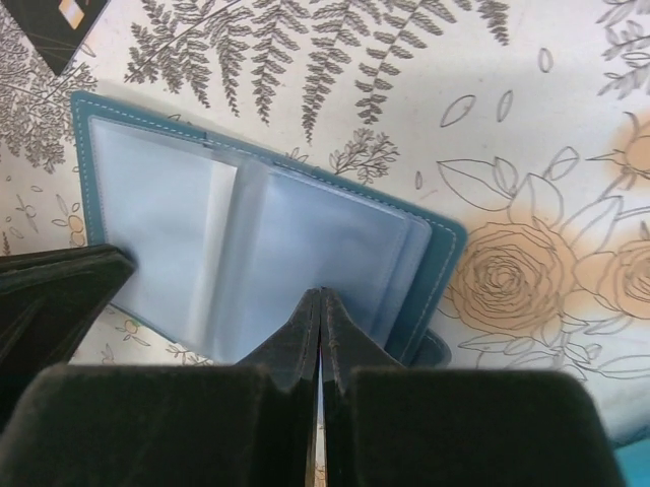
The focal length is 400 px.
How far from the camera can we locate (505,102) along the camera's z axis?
0.118 m

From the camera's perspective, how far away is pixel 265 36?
136mm

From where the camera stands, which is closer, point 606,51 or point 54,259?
point 606,51

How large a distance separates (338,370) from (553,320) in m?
0.092

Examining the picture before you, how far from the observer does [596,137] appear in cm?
11.2

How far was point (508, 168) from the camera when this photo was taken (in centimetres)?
12.3

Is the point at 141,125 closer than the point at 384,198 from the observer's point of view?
No

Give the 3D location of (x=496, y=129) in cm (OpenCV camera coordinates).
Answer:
(5.2, -3.6, 12.1)

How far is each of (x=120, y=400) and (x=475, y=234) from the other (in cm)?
12.1

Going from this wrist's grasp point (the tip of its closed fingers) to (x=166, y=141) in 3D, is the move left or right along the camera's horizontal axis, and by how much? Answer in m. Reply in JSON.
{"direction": "left", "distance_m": 0.062}

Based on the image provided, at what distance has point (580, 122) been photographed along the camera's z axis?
0.369 feet

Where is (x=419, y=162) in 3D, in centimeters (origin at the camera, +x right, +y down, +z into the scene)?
(3.1, -2.8, 13.1)

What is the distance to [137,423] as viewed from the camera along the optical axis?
3.1 cm

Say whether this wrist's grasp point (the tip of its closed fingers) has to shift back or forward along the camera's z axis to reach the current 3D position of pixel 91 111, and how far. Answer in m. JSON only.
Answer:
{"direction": "forward", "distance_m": 0.019}

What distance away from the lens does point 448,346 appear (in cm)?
14.8

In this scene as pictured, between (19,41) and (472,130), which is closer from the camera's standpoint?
(472,130)

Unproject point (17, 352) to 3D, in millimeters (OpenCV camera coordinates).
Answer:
(-120, 41, 153)

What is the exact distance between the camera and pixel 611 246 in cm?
11.9

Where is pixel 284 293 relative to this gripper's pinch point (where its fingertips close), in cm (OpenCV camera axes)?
(-1.5, -0.1, 1.1)

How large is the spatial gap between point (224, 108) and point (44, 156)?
106mm

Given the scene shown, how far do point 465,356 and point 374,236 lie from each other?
0.057m

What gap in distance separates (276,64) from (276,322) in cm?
9.9

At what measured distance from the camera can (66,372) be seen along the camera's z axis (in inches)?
1.33

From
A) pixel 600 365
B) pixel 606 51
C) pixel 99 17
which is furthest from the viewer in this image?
pixel 99 17

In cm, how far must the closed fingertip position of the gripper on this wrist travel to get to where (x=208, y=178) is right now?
6.5

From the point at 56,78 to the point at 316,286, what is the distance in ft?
0.480

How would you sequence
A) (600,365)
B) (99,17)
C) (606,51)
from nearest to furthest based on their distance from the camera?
(606,51) → (600,365) → (99,17)
